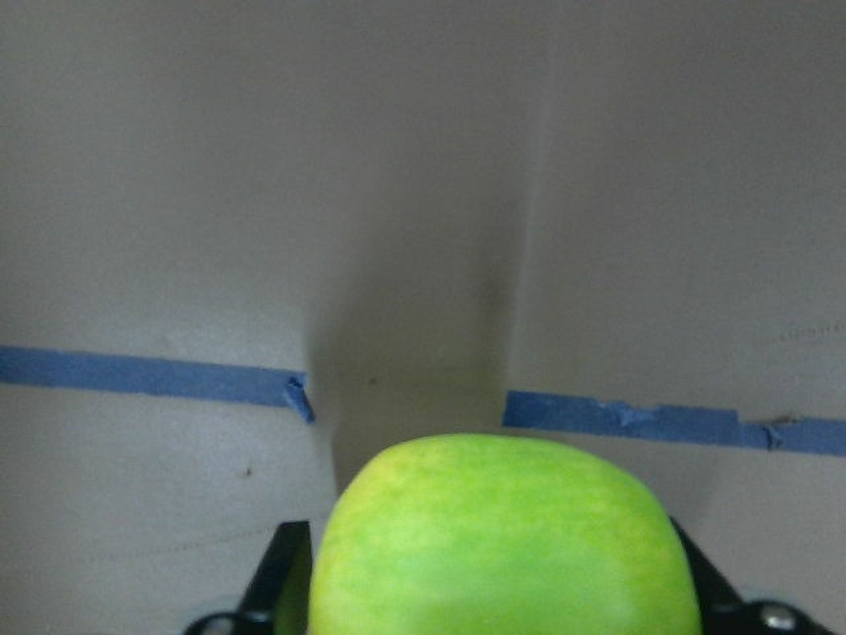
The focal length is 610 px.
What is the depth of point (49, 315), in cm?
15.3
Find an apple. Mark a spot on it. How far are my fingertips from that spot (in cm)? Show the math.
Where the fingertips would meet: pixel (470, 539), depth ≈ 16.0 cm
Apple: pixel (504, 544), depth ≈ 10.8 cm
Forward = object depth - fingertip depth = 10.8 - 16.0 = -5.2 cm
Right of the fingertips ≈ 0.2 cm
Down from the fingertips ≈ -1.8 cm
Total distance = √(forward² + right² + down²) = √((-5.2)² + 0.2² + (-1.8)²) = 5.5 cm
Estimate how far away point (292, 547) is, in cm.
13.5
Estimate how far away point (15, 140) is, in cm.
14.3
